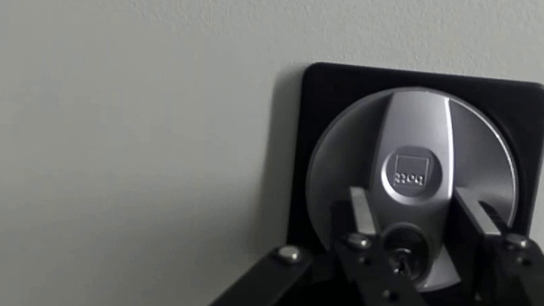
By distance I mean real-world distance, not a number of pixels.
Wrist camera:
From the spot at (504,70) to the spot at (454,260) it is 68 millimetres.
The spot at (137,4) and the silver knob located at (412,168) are 123 millimetres apart.
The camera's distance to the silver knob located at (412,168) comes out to 157 millimetres.
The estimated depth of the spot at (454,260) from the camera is 150 millimetres.
